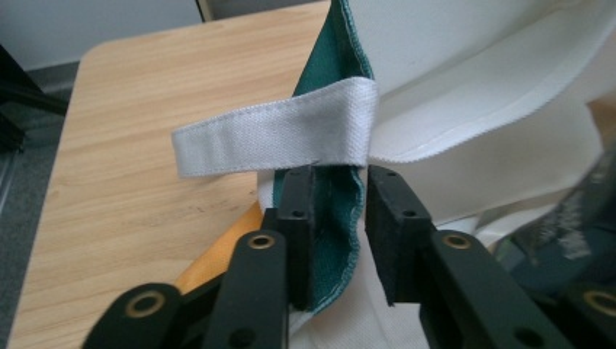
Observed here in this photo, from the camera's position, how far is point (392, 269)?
79 millimetres

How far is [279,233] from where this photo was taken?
2.82 inches

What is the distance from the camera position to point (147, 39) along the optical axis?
11.71 inches

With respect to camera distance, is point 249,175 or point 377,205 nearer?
point 377,205

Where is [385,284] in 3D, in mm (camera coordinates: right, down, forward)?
(21, 30, 85)

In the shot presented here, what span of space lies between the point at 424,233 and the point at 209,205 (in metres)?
0.144

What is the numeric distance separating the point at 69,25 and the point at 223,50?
1.189 metres

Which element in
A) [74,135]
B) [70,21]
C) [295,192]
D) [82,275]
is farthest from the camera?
[70,21]

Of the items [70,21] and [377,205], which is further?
[70,21]

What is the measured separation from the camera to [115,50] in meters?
0.290

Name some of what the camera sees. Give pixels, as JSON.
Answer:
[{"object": "white webbing strap", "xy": [284, 134]}]

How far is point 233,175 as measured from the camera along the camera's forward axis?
0.662 feet

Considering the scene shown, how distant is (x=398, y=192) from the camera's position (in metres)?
0.087

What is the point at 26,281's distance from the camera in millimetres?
167

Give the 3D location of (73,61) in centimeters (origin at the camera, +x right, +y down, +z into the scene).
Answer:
(-89.8, -43.0, 119.2)

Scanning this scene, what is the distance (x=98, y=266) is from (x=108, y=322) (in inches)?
5.73

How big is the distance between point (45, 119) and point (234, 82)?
1.237 metres

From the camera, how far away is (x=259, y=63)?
0.880ft
